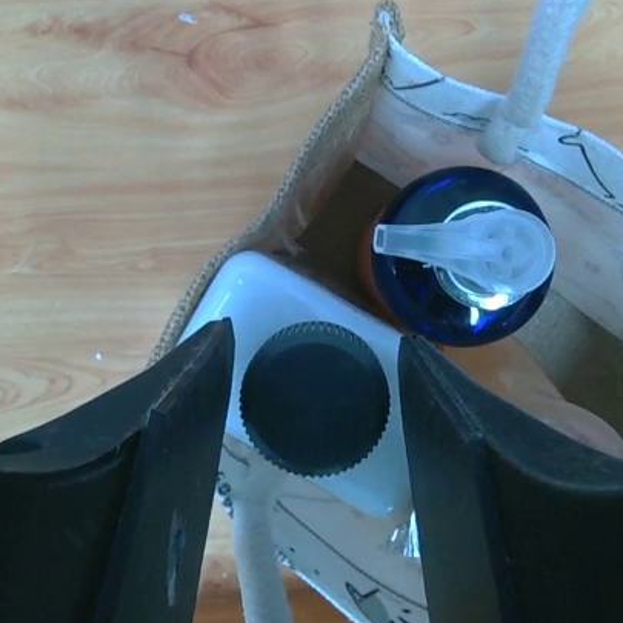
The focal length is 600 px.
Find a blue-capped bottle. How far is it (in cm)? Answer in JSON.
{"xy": [459, 253], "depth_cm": 13.8}
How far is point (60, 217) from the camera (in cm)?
31.6
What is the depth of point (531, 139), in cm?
16.3
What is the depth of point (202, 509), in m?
0.115
